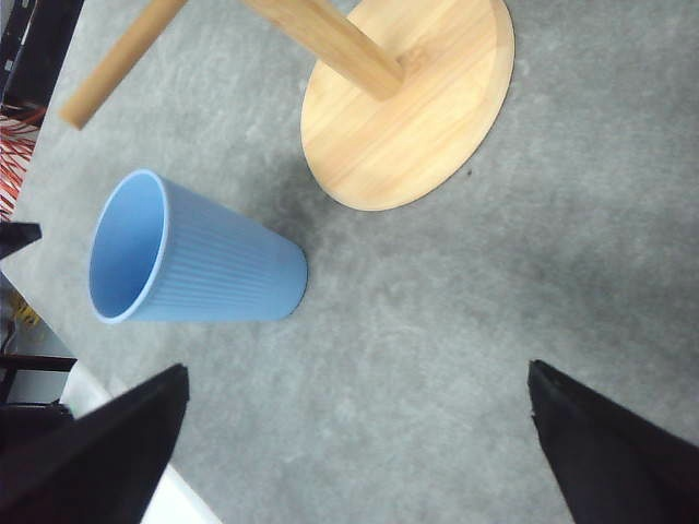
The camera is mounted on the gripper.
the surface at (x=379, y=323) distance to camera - 28cm
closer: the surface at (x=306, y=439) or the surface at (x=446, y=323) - the surface at (x=446, y=323)
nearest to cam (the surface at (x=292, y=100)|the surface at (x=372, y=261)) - the surface at (x=372, y=261)
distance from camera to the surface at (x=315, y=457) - 29cm
